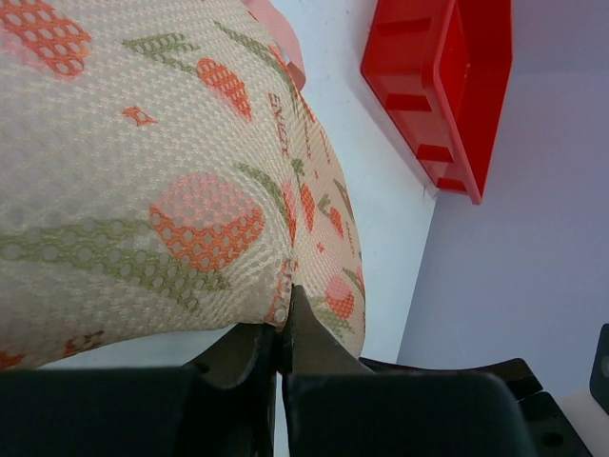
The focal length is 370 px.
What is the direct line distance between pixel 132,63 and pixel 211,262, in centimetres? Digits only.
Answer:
5.3
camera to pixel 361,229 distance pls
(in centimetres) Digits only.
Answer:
42.2
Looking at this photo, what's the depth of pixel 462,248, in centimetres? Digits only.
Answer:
71.6
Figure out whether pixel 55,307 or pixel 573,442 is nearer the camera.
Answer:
pixel 55,307
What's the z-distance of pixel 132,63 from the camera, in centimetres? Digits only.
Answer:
9.1
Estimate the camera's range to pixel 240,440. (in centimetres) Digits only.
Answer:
5.6
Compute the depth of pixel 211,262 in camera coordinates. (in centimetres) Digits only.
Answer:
9.3
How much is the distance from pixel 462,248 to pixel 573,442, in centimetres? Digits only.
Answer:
60.6
